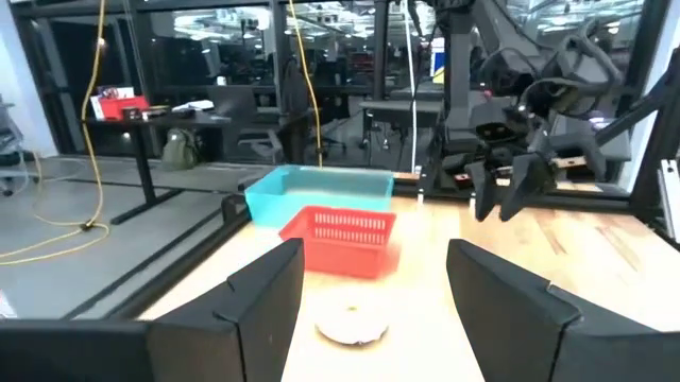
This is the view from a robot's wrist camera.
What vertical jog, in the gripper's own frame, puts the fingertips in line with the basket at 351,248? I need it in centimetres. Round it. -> Down: 18 cm.
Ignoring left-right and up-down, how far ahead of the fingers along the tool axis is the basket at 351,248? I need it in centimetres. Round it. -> 32 cm.
